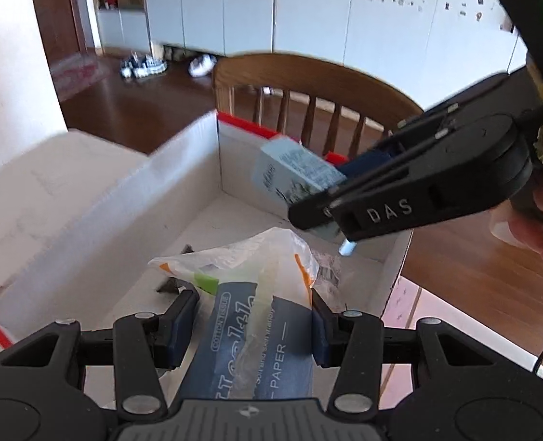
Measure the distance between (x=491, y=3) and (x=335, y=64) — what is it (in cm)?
121.9

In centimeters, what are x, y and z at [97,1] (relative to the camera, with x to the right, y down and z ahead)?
(-136.4, -174.8, 223.9)

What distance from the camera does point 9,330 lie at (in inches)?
7.53

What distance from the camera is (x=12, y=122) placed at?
0.961 m

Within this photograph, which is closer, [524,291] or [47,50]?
[524,291]

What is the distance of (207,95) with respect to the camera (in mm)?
2108

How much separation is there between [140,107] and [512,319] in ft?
7.273

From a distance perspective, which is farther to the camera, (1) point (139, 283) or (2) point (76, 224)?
(1) point (139, 283)

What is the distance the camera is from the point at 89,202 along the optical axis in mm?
398

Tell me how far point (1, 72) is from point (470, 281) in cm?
185.8

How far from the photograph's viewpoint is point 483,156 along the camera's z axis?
0.104 metres

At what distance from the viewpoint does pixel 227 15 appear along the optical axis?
1875mm

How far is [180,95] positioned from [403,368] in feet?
7.060

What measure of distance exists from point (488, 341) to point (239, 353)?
30.6cm

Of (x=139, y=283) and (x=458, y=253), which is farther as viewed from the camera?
(x=458, y=253)

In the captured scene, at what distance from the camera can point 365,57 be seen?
166.9cm

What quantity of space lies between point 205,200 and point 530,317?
4.674 ft

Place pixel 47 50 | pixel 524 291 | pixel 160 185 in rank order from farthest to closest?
pixel 47 50 > pixel 524 291 > pixel 160 185

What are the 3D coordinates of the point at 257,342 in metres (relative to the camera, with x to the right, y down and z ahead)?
(-0.004, 0.039, 0.111)

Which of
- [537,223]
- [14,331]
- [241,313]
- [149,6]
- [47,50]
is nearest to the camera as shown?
[241,313]

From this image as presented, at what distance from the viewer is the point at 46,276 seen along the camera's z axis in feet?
0.714

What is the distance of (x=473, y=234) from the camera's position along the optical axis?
4.728 ft

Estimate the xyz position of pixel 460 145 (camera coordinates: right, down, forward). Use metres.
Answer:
(0.074, -0.028, 0.124)
